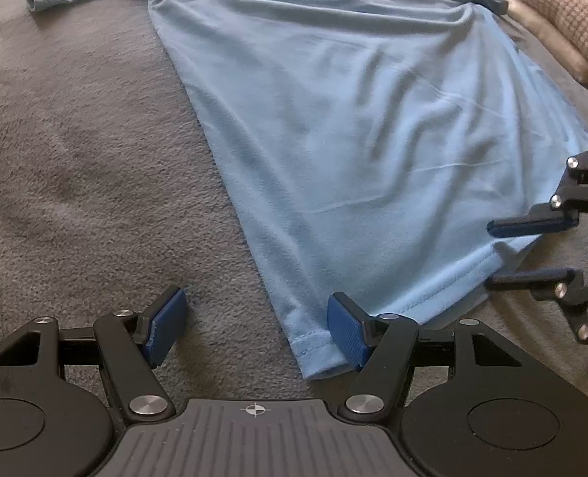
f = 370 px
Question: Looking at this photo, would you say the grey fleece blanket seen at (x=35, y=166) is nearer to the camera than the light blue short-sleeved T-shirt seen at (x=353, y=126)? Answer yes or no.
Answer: Yes.

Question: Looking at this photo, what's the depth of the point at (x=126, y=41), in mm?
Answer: Looks like 221 millimeters.

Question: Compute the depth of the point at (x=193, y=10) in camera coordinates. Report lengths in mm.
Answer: It's about 245 millimeters away.

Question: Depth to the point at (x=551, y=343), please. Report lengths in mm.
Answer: Looks like 200 millimeters.

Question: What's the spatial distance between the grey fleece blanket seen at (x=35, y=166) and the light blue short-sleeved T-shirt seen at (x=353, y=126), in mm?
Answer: Just about 195 millimeters.

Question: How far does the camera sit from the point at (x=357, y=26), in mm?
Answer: The point at (x=357, y=26) sits about 296 millimeters away.

